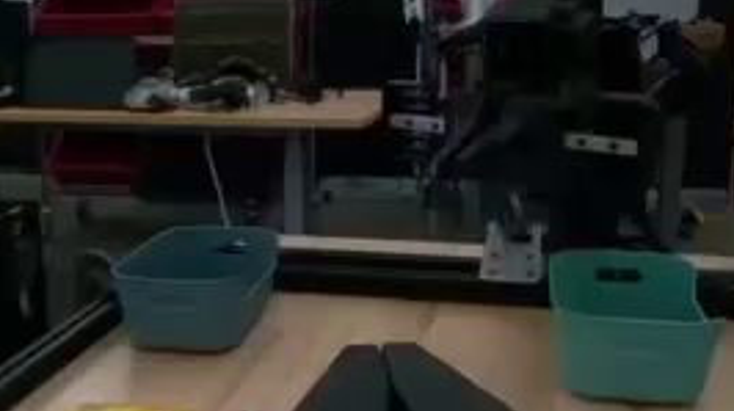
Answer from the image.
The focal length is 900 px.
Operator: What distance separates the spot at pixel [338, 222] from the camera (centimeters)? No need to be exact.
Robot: Depth: 348 cm.
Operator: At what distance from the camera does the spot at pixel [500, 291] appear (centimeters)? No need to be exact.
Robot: I'd say 76 cm.
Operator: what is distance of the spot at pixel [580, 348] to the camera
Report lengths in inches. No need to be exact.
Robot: I'd estimate 23 in.
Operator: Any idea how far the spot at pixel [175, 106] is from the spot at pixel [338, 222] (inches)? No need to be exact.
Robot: My estimate is 41 in.
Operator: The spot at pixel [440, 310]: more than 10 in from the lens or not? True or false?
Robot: true
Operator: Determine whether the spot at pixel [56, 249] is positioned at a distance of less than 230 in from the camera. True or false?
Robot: true
